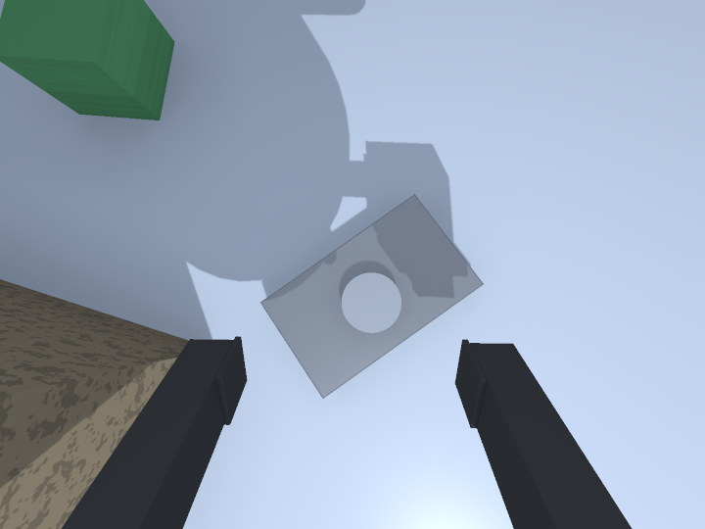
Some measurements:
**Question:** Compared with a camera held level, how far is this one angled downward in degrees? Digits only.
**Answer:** 82

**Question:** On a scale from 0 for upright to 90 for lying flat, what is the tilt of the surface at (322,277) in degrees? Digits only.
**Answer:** 90

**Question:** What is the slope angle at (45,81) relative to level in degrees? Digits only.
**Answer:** 90

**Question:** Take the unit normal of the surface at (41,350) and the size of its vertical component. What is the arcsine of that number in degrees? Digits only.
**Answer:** 0

